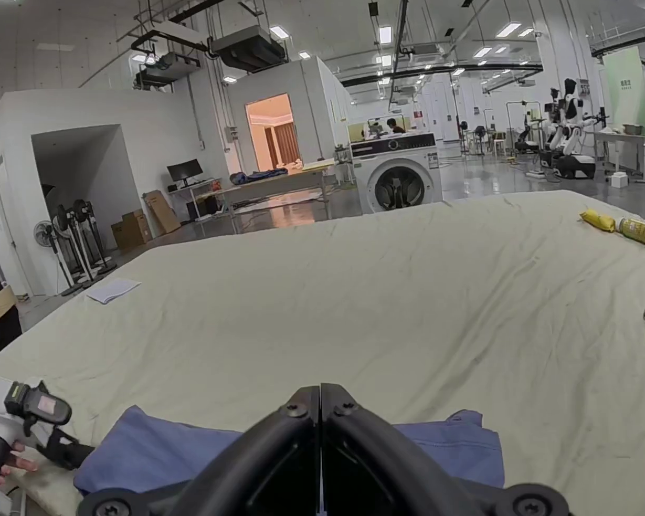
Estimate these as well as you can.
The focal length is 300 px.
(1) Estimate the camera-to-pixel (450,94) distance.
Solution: Around 6.873 m.
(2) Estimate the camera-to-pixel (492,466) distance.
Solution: Around 0.202 m.
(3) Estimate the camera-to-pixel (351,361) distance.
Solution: Around 0.404 m.
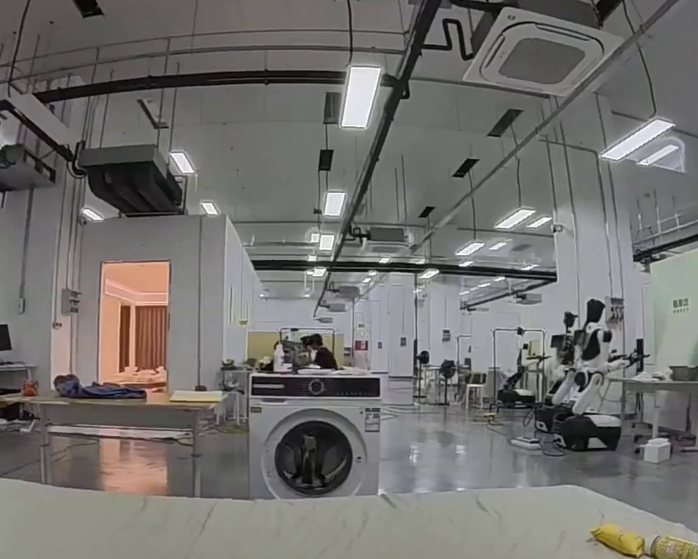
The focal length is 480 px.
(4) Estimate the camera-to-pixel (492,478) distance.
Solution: Around 3.578 m.
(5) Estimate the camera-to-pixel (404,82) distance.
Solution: Around 4.752 m.
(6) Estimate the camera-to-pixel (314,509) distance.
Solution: Around 1.013 m.
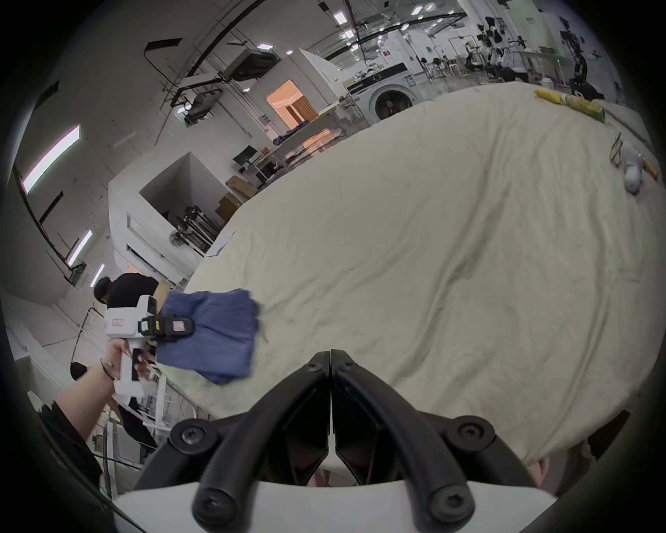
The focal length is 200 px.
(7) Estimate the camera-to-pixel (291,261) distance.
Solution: Around 0.397 m.
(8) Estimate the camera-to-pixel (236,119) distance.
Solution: Around 4.851 m.
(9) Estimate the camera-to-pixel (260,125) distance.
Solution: Around 5.109 m.
